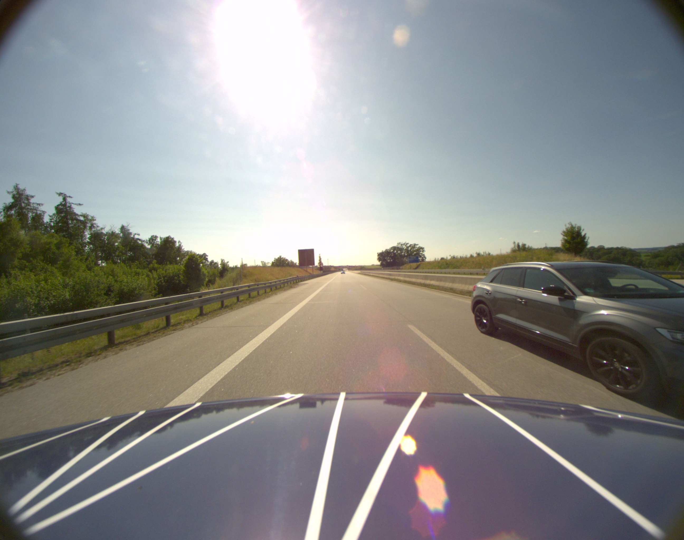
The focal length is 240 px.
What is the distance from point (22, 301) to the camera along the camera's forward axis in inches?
833

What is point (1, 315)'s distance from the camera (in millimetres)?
19577

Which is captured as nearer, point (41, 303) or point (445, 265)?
point (41, 303)

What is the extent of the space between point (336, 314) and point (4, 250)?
63194 mm

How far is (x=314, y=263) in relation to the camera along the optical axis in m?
79.5

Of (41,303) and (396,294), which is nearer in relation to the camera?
(396,294)

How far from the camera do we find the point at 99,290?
100 ft

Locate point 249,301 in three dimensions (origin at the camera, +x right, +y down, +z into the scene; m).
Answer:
(-5.38, 1.68, 13.81)

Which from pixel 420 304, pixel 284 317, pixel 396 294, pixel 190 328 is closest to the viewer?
pixel 190 328

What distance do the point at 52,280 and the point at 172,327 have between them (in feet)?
98.9

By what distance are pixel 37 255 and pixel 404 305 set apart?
218 feet

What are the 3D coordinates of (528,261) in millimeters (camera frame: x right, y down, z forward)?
(25151, -1507, 32538)

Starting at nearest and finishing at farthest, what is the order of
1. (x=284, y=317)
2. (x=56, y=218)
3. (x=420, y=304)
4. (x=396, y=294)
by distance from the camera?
(x=284, y=317) < (x=420, y=304) < (x=396, y=294) < (x=56, y=218)

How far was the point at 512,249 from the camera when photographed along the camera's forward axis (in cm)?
4487

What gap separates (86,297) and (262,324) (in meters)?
31.3

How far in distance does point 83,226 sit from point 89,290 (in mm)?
76398

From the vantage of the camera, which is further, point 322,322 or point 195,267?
point 195,267

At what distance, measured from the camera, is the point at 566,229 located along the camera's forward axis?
32846 mm

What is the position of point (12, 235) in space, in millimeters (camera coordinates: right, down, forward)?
(-53152, -6053, 38548)

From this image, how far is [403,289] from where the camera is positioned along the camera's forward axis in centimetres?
1907

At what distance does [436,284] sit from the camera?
18.5 meters

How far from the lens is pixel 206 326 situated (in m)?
7.75

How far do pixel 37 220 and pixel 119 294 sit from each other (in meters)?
69.1
